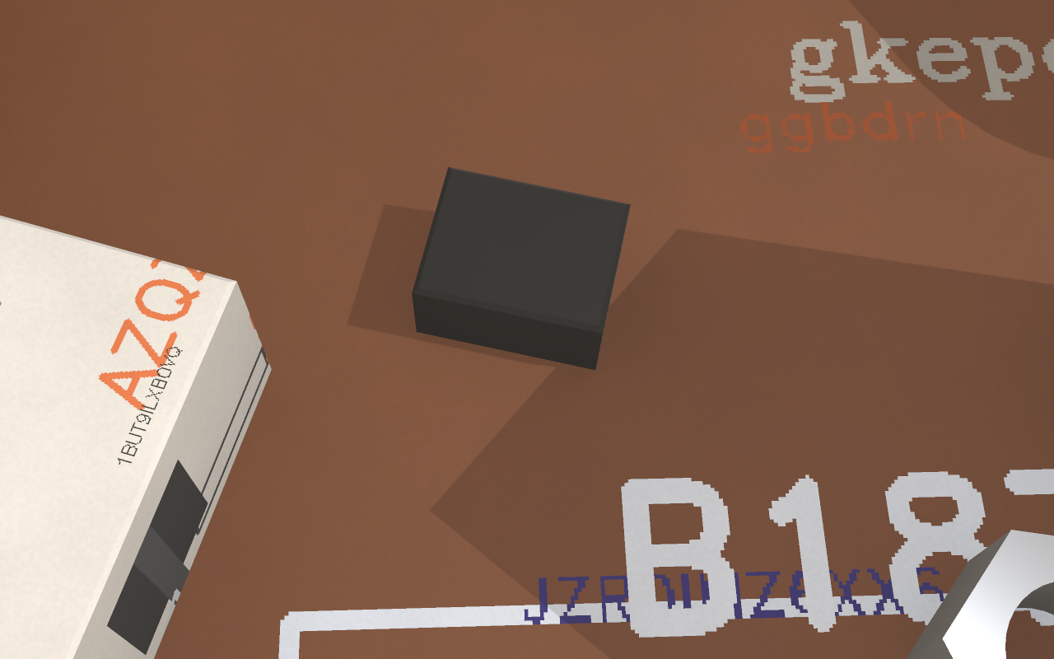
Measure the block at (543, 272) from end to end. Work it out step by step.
Real span: about 3.4 cm
Edges: (425, 247), (612, 287)
Span in the image = sqrt((612 - 425)^2 + (287 - 247)^2) = 191 px
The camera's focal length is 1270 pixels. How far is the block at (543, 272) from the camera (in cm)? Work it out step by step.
Distance from the camera = focal length * real span / span in the image = 1270 * 3.4 / 191 = 22.6 cm
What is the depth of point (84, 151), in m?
0.255
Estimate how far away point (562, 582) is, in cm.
22.1
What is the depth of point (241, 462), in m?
0.229
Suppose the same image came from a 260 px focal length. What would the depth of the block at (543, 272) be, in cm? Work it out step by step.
Distance from the camera = focal length * real span / span in the image = 260 * 3.4 / 191 = 4.6 cm
